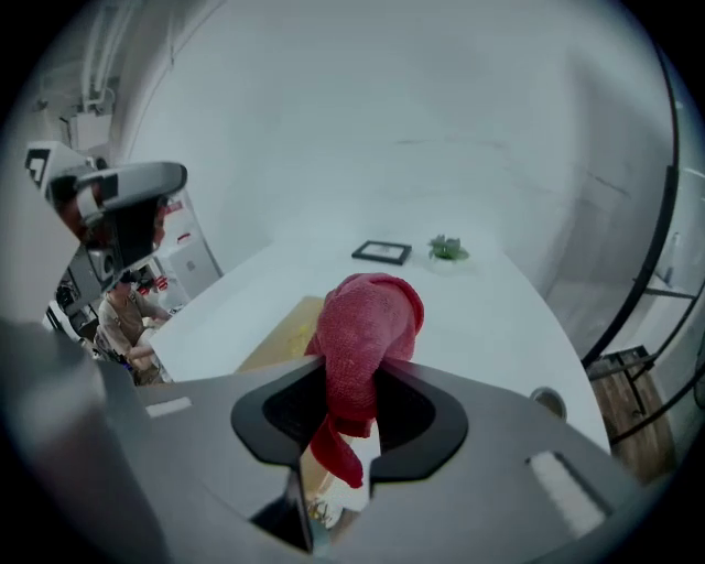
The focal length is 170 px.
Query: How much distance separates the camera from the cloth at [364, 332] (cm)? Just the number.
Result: 9
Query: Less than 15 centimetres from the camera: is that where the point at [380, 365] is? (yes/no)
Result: yes
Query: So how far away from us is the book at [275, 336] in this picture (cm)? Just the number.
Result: 22
